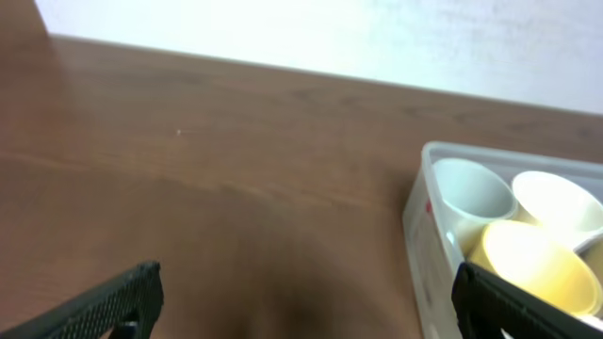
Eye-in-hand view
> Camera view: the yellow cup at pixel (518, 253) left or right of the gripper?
right
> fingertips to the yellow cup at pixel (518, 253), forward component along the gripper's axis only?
11.8 cm
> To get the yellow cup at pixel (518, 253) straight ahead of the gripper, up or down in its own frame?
down
